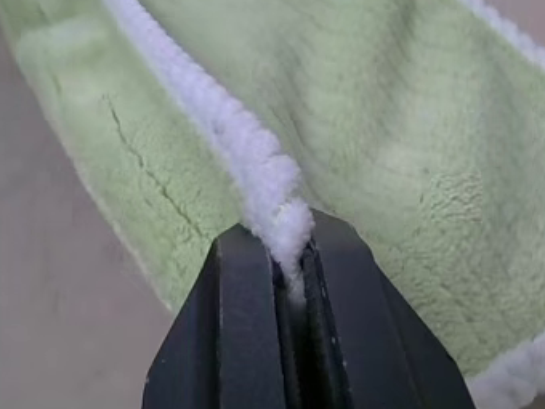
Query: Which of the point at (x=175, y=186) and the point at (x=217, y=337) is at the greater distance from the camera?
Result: point at (x=175, y=186)
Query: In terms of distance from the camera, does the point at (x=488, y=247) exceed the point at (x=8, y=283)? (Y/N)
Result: N.
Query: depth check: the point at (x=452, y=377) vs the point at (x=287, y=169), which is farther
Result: point at (x=287, y=169)
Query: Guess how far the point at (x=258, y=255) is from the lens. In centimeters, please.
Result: 7.5
